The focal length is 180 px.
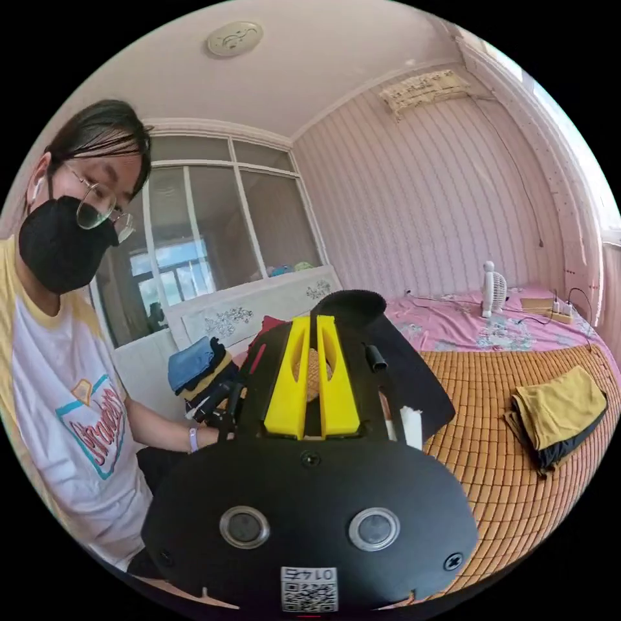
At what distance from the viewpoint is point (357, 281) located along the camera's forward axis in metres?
2.001

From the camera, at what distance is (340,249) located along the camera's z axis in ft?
6.563

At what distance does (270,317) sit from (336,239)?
4.747 feet

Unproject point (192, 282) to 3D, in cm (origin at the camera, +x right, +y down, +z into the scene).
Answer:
(-93.4, -26.6, 121.9)

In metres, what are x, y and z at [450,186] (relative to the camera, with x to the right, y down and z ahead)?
(1.157, -1.082, 1.000)

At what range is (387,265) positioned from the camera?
5.550 ft

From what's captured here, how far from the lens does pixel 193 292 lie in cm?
122.4

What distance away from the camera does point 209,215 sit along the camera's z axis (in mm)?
1286

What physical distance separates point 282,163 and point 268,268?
143.8cm

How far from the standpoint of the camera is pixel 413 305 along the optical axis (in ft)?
4.366

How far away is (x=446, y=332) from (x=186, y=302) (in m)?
1.603

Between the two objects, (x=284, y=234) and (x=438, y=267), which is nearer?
(x=438, y=267)

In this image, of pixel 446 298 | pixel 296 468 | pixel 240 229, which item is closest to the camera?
pixel 296 468

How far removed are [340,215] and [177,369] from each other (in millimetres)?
2020

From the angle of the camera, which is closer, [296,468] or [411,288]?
[296,468]

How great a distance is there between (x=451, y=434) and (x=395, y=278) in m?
1.618

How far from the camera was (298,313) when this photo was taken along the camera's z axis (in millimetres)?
1681

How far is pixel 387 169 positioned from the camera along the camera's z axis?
1.283 metres

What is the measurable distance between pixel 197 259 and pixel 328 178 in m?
1.634

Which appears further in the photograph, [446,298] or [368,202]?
[368,202]

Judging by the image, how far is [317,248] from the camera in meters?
2.149

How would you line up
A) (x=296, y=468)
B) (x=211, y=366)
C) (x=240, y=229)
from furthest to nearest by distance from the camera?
(x=240, y=229), (x=211, y=366), (x=296, y=468)

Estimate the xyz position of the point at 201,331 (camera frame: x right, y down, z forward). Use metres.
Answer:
(-0.778, 0.105, 1.133)
